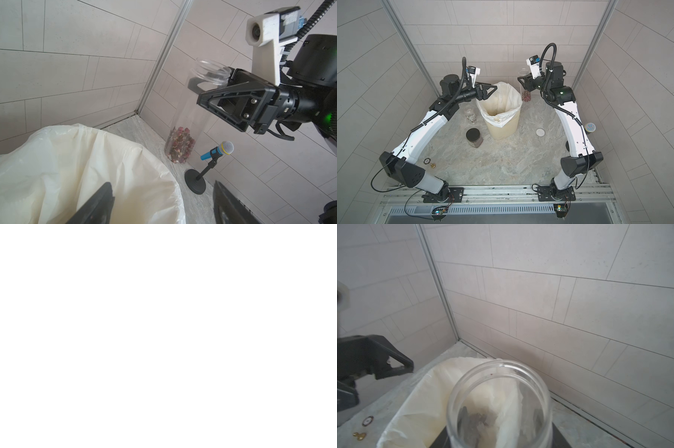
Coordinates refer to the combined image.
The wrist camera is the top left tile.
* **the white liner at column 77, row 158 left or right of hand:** left
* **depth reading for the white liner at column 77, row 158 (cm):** 27.6
